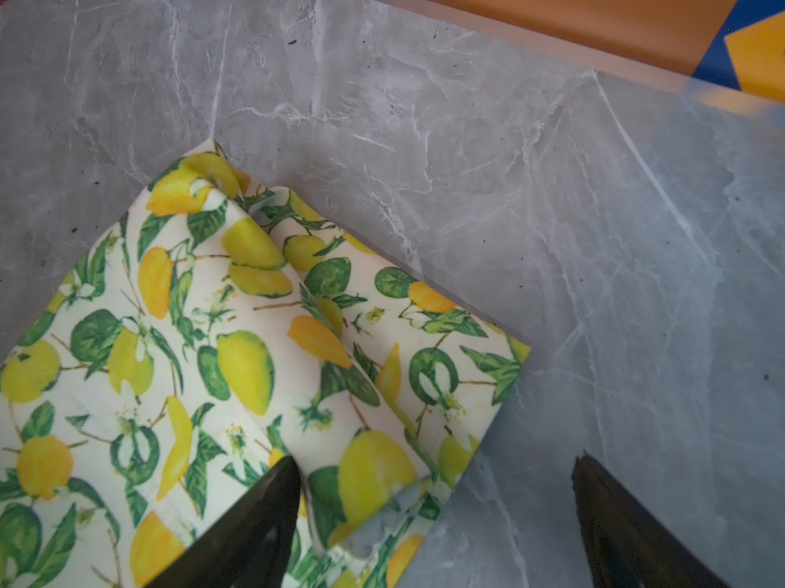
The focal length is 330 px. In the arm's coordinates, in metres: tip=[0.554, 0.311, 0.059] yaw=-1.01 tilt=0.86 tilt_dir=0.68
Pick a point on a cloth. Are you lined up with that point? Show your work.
Cloth: pixel (229, 341)
Where the gripper would land if it went straight down: (446, 468)
Gap right in the image ≈ -0.064 m
Gap up in the image ≈ 0.035 m
Image right, in the arm's axes = (cos(yaw), sin(yaw)) = (cos(-1.01), sin(-1.01)) = (0.532, -0.847)
Image up, in the arm's axes = (-sin(yaw), cos(yaw)) = (0.847, 0.532)
Move = gap right * image right + gap up * image up = -0.064 * (0.532, -0.847) + 0.035 * (0.847, 0.532) = (-0.004, 0.073) m
New position = tip + move = (0.554, 0.311) + (-0.004, 0.073) = (0.550, 0.384) m
Distance to move = sqrt((-0.004)^2 + 0.073^2) = 0.073 m
Lined up (within 0.02 m)? 0.073 >= 0.02, so no
